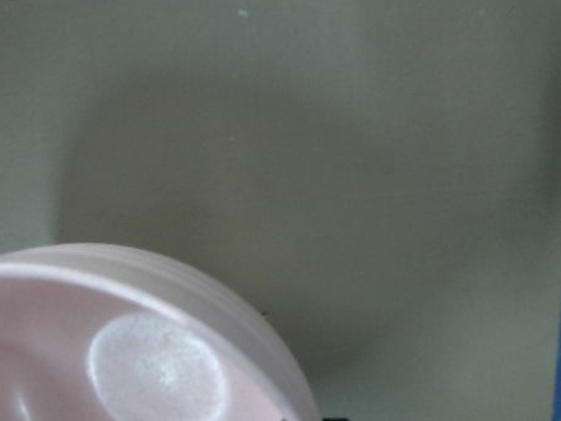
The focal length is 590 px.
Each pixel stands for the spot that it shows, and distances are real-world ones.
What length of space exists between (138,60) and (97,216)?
0.049m

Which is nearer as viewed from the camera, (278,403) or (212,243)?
(278,403)

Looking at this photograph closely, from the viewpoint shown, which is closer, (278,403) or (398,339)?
(278,403)

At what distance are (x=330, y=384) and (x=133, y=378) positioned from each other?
0.206ft

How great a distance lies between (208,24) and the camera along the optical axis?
0.493 feet

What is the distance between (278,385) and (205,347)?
53mm

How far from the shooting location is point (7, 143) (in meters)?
0.171

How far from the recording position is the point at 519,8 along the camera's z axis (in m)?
0.139

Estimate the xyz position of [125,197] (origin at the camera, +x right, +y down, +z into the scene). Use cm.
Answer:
(-4.5, -0.4, 17.3)

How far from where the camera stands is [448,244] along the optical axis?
165 millimetres

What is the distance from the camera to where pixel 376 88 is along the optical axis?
15.1 centimetres

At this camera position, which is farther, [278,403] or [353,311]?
[353,311]

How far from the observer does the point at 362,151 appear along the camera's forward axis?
158 mm

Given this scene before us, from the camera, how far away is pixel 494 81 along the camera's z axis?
0.479 ft

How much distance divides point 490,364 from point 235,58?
11.7cm

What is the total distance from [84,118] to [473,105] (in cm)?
10.3

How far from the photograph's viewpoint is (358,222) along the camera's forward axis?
0.166 metres

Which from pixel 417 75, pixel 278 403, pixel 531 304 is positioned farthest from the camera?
pixel 531 304

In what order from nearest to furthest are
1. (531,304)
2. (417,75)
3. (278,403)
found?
(278,403) → (417,75) → (531,304)

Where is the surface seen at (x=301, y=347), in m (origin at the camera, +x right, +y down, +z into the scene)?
(0.007, 0.043, 0.186)

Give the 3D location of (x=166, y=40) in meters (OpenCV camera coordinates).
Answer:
(-0.029, -0.043, 0.153)

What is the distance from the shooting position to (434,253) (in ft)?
0.546

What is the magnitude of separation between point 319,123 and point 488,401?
0.103 meters
